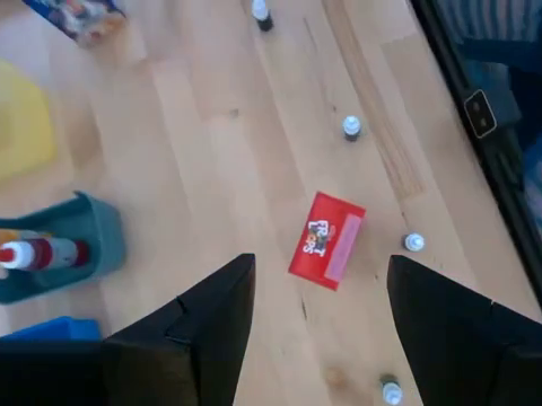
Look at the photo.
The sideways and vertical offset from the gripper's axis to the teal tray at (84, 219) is 27.2 cm to the left and 12.0 cm down.
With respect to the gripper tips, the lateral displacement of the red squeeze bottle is 27.8 cm to the left.
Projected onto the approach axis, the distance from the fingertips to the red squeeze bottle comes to 24.8 cm.
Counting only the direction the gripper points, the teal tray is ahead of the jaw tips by 33.6 cm.
